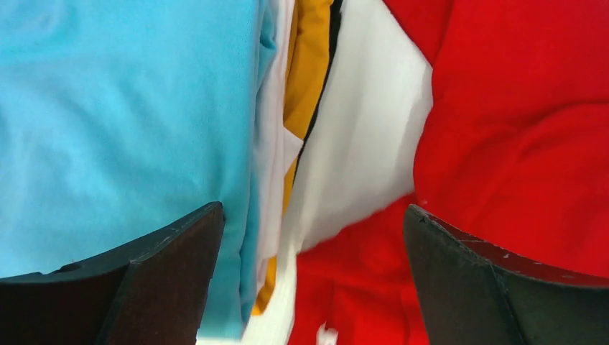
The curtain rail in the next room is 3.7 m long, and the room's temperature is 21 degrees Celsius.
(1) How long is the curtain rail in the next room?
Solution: The curtain rail is 3.7 m long.
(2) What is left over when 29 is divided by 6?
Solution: The remainder is 5.
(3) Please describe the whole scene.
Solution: The photo is a close, slightly blurry view of colourful fabric, with a light blue piece on the left and red fabric on the right. Between them are a yellow-orange edge and some white or pale areas. Two dark gripper fingers reach in from the bottom corners.
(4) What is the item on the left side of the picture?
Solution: It is a piece of light blue fabric, possibly a folded garment.
(5) Which is farther from the spot the photo was taken from, point x=446, y=124 or point x=273, y=123? Reply in plain English.
Solution: My answer is point x=446, y=124.
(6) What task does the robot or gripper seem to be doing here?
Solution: It seems to be handling clothes or cloths, perhaps to pick up, sort or fold them.
(7) What distance separates the turquoise t-shirt seen at x=122, y=107 from point x=446, y=124? Reply in plain English.
Solution: It comes to 189 millimetres.
(8) Does the turquoise t-shirt seen at x=122, y=107 appear closer to the camera than point x=366, y=140 in this picture?
Solution: yes
